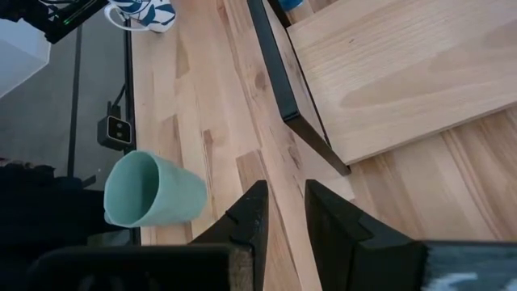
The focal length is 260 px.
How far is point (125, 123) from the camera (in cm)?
45.6
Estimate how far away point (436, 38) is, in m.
0.26
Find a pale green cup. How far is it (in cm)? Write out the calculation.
Position in the image: (140, 193)
Edges: (105, 189), (205, 189)
Size in the image = 205 - 105 = 100 px
Physical size ≈ 12.1 cm
Distance from the camera = focal length · physical size / size in the image = 260 · 12.1 / 100 = 31.5 cm
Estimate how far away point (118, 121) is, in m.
0.44
